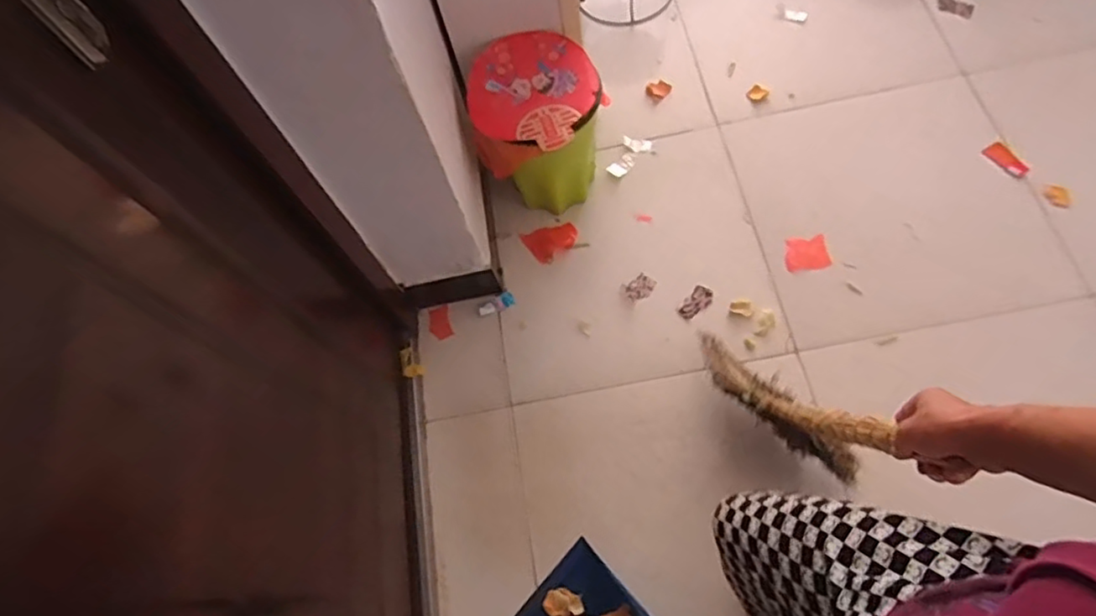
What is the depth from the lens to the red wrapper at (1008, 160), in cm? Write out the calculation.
Edges: (987, 145), (1027, 175)
True size across the view ≈ 11.4 cm
Size in pixels = √((1027 − 987)² + (175 − 145)²) = 50 px
Focal length ≈ 630 px
Distance = focal length × true size / size in pixels = 630 × 11.4 / 50 = 143.6 cm
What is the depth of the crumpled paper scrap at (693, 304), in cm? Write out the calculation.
Edges: (708, 287), (684, 319)
True size across the view ≈ 8.9 cm
Size in pixels = √((708 − 684)² + (319 − 287)²) = 40 px
Distance = focal length × true size / size in pixels = 630 × 8.9 / 40 = 140.2 cm
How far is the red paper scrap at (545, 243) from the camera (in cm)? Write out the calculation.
Edges: (526, 249), (578, 231)
True size across the view ≈ 12.9 cm
Size in pixels = √((578 − 526)² + (249 − 231)²) = 55 px
Distance = focal length × true size / size in pixels = 630 × 12.9 / 55 = 147.8 cm
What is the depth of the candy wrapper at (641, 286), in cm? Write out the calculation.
Edges: (626, 298), (653, 279)
True size across the view ≈ 7.6 cm
Size in pixels = √((653 − 626)² + (298 − 279)²) = 33 px
Distance = focal length × true size / size in pixels = 630 × 7.6 / 33 = 145.1 cm
